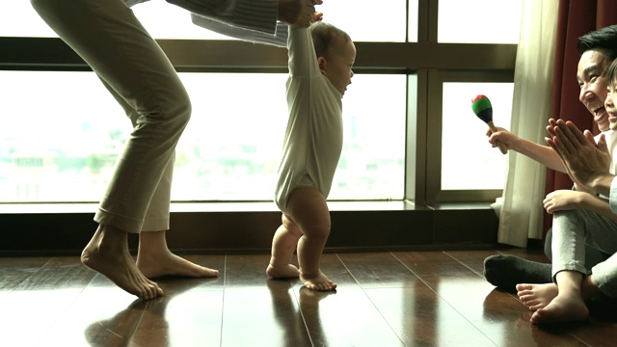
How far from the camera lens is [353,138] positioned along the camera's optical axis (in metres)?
2.61

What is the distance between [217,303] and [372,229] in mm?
843

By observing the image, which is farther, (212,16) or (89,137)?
(89,137)

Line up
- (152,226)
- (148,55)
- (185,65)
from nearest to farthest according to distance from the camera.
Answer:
(148,55)
(152,226)
(185,65)

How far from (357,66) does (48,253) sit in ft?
4.02

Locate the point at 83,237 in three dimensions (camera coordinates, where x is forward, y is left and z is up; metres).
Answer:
(2.26, 0.75, -0.21)

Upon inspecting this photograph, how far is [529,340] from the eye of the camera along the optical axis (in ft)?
4.51

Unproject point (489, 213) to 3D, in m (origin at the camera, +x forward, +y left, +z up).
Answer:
(2.41, -0.64, -0.14)

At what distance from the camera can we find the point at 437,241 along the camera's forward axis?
239 centimetres

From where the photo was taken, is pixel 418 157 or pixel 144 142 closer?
pixel 144 142

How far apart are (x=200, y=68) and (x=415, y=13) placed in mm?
810

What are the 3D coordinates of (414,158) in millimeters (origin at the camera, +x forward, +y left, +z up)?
(2510, -391, 55)

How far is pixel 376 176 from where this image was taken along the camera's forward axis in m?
2.63

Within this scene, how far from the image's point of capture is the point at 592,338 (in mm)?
1396

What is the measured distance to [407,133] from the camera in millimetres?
2598

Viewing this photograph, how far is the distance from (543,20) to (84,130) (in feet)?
5.49

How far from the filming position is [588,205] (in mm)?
1599

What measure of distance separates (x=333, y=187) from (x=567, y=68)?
94cm

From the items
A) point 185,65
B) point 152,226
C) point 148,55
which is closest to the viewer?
point 148,55

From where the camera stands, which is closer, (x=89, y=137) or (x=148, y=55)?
(x=148, y=55)

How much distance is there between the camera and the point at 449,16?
2.56 meters

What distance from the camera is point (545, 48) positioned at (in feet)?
7.68

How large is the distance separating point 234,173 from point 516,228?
1041mm
